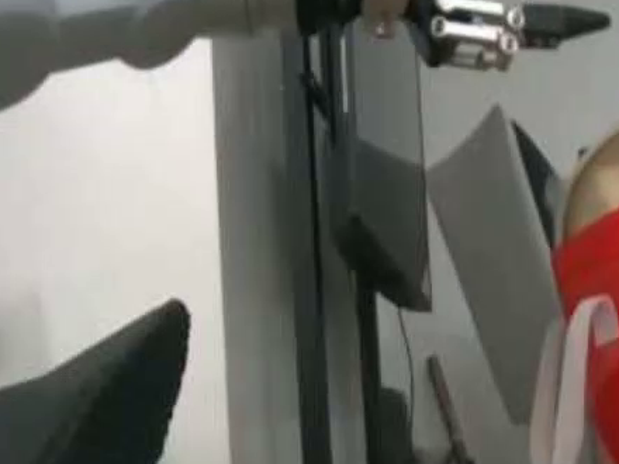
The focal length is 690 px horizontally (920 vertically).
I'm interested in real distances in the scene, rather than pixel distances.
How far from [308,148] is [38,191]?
42.8cm

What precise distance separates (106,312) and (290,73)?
1.382ft

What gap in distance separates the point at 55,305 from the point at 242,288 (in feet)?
0.92

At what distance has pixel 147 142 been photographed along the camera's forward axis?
1100 millimetres

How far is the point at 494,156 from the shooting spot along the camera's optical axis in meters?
1.80

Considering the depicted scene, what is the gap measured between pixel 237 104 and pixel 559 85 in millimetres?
2203

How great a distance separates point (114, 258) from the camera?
1085 millimetres

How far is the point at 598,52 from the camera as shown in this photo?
2.89 meters

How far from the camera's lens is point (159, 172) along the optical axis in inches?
42.84

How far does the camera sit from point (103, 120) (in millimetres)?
1124

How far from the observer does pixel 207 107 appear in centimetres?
108.4

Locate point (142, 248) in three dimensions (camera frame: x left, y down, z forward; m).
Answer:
(0.243, 0.022, 1.076)

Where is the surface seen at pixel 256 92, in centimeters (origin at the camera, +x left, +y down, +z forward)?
(8.4, -18.5, 126.8)

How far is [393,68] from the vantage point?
4.445 ft

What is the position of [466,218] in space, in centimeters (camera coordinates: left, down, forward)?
(-47.9, -2.9, 198.3)

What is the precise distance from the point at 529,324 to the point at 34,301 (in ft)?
4.38

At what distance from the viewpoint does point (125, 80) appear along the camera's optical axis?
112.1 cm
